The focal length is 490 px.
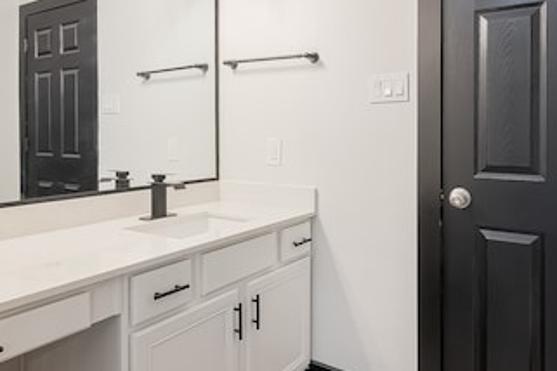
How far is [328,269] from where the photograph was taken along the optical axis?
2121 mm

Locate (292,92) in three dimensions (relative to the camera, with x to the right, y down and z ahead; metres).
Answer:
(0.06, -0.41, 2.14)

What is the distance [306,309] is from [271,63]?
110cm

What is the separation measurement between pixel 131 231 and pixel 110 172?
33cm

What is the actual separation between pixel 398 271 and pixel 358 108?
671 millimetres

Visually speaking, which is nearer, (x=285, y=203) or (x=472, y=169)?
(x=472, y=169)

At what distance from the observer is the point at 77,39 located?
1.80m

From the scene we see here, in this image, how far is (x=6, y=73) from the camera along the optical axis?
5.23 feet

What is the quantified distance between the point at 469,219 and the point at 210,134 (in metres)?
1.24

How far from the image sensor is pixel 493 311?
174 centimetres

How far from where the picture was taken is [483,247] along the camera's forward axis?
1744mm

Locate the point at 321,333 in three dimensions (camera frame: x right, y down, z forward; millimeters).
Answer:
(190, 646, 2163)

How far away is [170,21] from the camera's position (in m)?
2.16

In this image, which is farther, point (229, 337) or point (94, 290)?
point (229, 337)

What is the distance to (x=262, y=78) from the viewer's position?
87.8 inches

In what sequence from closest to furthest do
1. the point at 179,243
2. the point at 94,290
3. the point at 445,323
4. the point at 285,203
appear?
the point at 94,290, the point at 179,243, the point at 445,323, the point at 285,203

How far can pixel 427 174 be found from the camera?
5.98ft

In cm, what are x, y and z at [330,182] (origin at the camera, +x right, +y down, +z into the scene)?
(22, -1, 207)

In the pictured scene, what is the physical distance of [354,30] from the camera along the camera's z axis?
195 cm

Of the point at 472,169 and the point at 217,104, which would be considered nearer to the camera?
the point at 472,169

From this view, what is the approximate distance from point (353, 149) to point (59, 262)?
1.18 metres

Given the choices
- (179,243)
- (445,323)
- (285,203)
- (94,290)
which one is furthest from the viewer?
(285,203)

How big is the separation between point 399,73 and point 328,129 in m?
0.37
